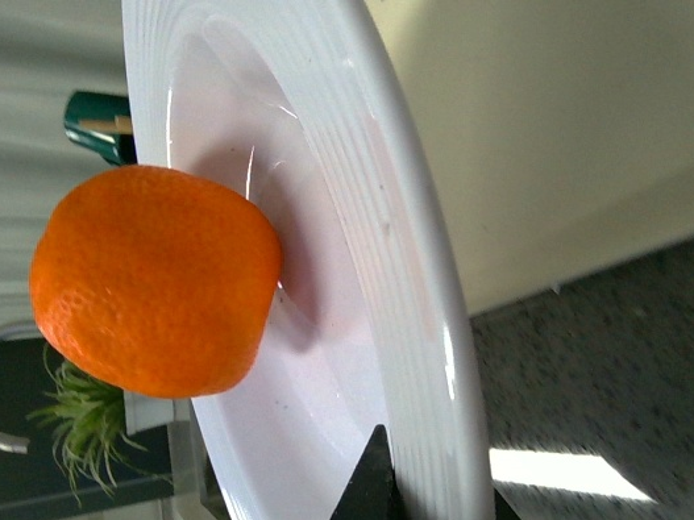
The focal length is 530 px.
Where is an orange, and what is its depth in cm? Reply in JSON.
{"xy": [152, 282], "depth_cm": 13.3}
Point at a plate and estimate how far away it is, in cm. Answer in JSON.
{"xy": [360, 367], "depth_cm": 15.2}
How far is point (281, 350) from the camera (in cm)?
19.6
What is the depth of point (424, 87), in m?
0.245
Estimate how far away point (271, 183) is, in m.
0.168
